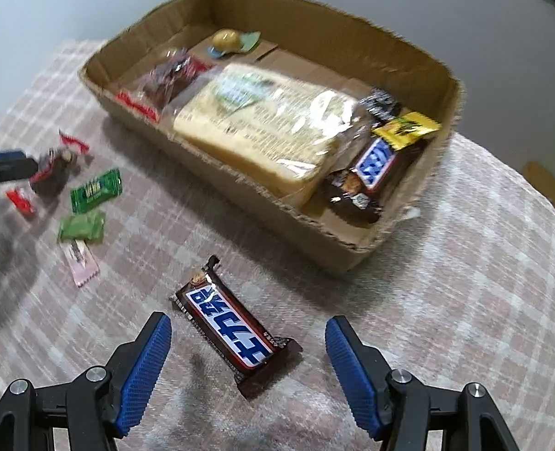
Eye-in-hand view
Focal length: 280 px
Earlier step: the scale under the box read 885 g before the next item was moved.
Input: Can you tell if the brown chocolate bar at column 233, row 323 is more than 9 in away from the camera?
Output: no
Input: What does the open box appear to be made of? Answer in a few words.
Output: Brown cardboard
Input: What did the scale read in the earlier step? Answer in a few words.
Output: 885 g
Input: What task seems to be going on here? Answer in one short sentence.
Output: The gripper seems to be moving wrapped snacks between the table and the box.
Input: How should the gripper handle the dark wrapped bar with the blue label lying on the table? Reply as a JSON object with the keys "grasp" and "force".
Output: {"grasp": "across its narrow sides, near the middle", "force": "gentle"}
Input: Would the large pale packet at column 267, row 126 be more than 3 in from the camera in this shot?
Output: yes
